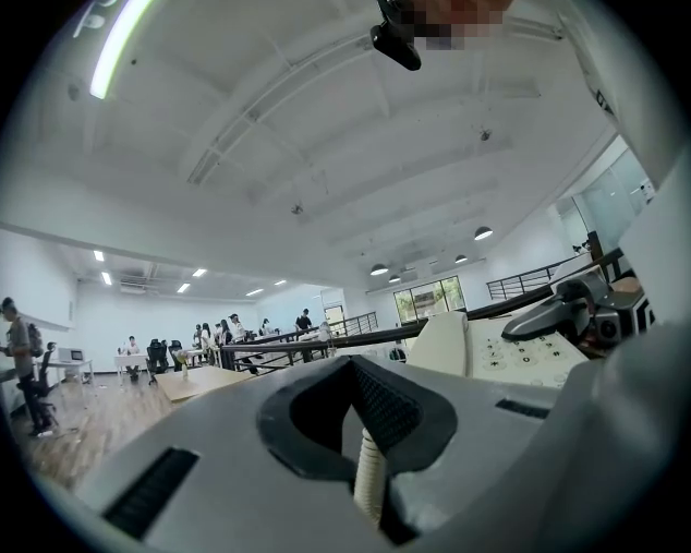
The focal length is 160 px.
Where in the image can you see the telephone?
[509, 352]

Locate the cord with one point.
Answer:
[370,477]

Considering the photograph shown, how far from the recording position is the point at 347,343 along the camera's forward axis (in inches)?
46.91

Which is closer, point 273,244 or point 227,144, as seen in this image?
point 227,144

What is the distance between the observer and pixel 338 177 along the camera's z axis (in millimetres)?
2944

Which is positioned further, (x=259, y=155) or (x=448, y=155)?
(x=448, y=155)

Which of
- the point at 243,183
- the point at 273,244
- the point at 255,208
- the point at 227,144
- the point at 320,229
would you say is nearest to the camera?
the point at 227,144

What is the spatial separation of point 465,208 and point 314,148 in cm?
470.8

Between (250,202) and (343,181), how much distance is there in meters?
1.955

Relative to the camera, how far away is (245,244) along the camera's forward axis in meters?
2.796

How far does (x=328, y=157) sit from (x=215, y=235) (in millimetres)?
2299

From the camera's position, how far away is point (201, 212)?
6.596ft

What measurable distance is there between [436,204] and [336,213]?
2.789 meters

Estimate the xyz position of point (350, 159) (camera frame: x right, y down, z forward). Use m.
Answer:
(0.087, -2.103, 2.586)

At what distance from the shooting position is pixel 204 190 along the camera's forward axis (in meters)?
2.024

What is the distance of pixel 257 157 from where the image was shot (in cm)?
204.0

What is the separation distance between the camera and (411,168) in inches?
115.38

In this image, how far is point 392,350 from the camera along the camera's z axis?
785.1 cm

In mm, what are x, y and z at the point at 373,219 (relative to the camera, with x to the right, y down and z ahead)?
(799, -1635, 4539)
